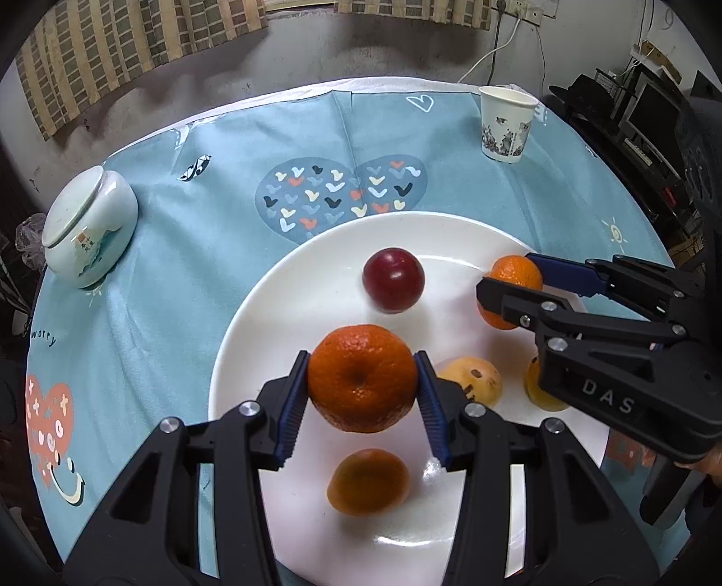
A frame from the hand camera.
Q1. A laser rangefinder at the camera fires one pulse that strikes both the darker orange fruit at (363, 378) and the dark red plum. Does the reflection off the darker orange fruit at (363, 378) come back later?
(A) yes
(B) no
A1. B

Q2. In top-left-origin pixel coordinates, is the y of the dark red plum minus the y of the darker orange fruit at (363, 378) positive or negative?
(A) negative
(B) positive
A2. A

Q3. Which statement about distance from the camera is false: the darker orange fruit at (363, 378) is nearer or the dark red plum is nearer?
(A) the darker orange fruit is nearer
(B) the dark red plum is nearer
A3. B

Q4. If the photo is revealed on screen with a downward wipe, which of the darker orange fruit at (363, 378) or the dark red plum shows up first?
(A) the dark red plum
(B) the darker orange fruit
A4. A

